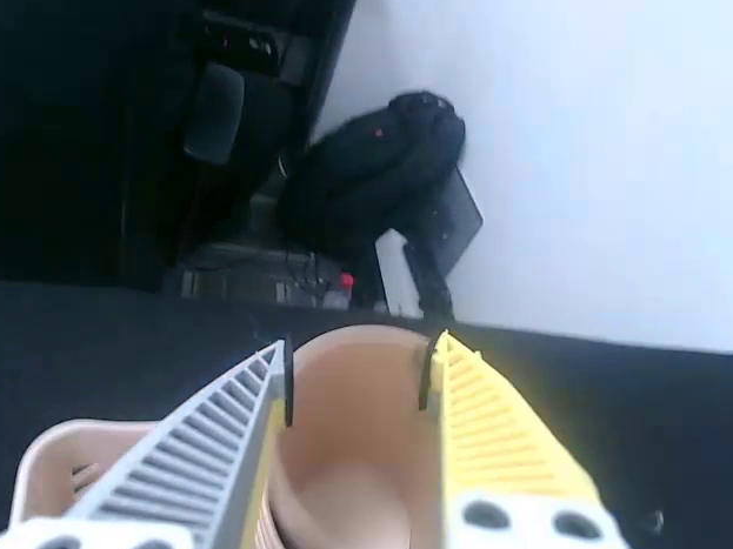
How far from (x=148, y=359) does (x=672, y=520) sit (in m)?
0.429

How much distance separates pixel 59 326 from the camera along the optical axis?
389mm

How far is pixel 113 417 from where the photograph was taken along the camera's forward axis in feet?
1.157

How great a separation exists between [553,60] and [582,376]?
505 mm

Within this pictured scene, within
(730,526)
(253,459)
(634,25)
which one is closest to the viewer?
(253,459)

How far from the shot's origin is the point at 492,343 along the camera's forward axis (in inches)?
20.33

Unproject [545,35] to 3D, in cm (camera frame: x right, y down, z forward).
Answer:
(26.8, -35.8, 81.2)

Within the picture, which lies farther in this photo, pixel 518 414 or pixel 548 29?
pixel 548 29

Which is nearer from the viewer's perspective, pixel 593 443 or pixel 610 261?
pixel 593 443

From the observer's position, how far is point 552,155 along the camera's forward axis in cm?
82.0

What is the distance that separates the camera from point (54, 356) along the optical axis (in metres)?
0.370

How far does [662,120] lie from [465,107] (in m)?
0.371

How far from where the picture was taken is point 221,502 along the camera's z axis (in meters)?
0.082

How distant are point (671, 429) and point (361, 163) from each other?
661 millimetres

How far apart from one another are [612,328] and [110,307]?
64.0cm

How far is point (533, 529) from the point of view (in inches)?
2.90

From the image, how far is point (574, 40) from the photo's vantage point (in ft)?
2.522

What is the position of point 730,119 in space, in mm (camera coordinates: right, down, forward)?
(403, -172, 605)

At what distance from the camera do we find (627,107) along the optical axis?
70.9cm

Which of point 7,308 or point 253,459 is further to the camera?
point 7,308

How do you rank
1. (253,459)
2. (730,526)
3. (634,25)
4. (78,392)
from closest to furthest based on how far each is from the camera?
1. (253,459)
2. (78,392)
3. (730,526)
4. (634,25)

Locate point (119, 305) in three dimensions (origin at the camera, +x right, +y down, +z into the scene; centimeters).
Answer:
(-19.5, 2.4, 41.9)

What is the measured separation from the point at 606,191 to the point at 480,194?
9.57 inches
